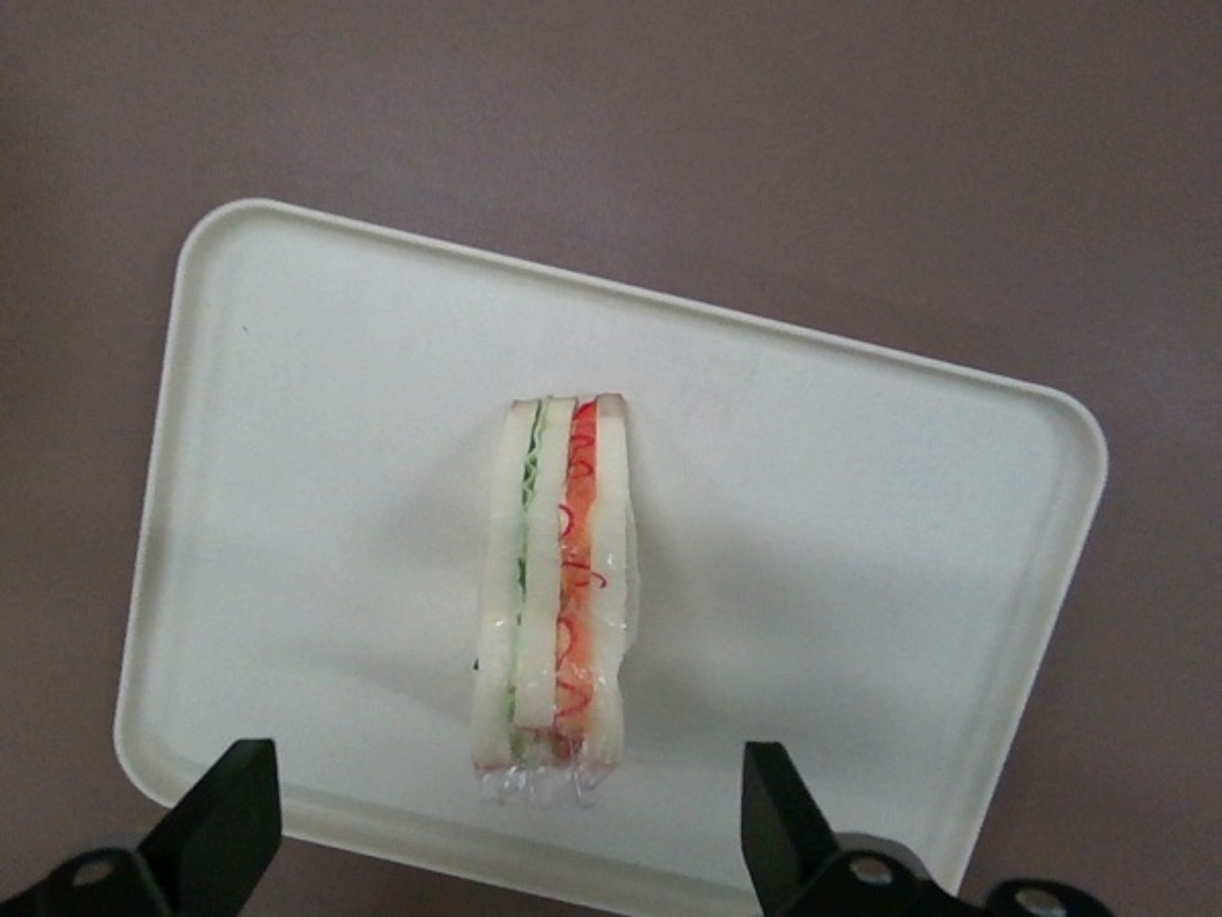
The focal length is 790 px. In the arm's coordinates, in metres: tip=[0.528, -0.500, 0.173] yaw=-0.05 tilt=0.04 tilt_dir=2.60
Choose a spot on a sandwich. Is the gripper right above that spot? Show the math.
Sandwich: at (557, 610)
Spot straight below the gripper: (546, 625)
Gap right in the picture ≈ 0.004 m
Gap up in the picture ≈ 0.004 m
Picture right, in the arm's axes = (cos(yaw), sin(yaw)) = (cos(-0.05), sin(-0.05)) = (0.999, -0.050)
Picture up, in the arm's axes = (-sin(yaw), cos(yaw)) = (0.050, 0.999)
Move = gap right × picture right + gap up × picture up = 0.004 × (0.999, -0.050) + 0.004 × (0.050, 0.999) = (0.004, 0.004) m
New position = tip + move = (0.528, -0.500) + (0.004, 0.004) = (0.532, -0.496) m
Distance to move = √(0.004² + 0.004²) = 0.006 m
Lined up (within 0.02 m)? 0.006 < 0.02, so yes
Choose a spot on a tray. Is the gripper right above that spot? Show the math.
Tray: at (856, 553)
Spot straight below the gripper: (546, 625)
Gap right in the picture ≈ 0.125 m
Gap up in the picture ≈ 0.004 m
Picture right, in the arm's axes = (cos(yaw), sin(yaw)) = (cos(-0.05), sin(-0.05)) = (0.999, -0.050)
Picture up, in the arm's axes = (-sin(yaw), cos(yaw)) = (0.050, 0.999)
Move = gap right × picture right + gap up × picture up = 0.125 × (0.999, -0.050) + 0.004 × (0.050, 0.999) = (0.125, -0.002) m
New position = tip + move = (0.528, -0.500) + (0.125, -0.002) = (0.653, -0.502) m
Distance to move = √(0.125² + (-0.002)²) = 0.125 m
Lined up (within 0.02 m)? 0.125 ≥ 0.02, so no
